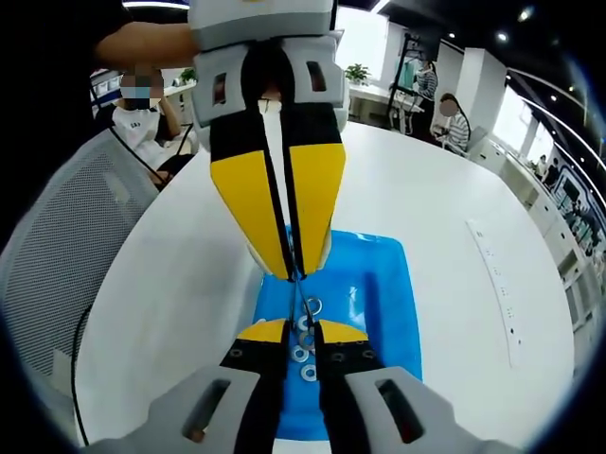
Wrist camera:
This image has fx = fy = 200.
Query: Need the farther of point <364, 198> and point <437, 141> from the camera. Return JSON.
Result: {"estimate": "point <437, 141>"}
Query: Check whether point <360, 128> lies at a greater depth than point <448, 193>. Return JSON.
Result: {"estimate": true}
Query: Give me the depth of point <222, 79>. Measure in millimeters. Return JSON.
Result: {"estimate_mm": 71}
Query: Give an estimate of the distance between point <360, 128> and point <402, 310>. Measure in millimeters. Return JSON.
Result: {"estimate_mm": 594}
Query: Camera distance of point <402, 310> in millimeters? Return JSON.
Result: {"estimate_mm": 143}
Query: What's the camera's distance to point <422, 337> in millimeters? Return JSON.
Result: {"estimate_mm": 162}
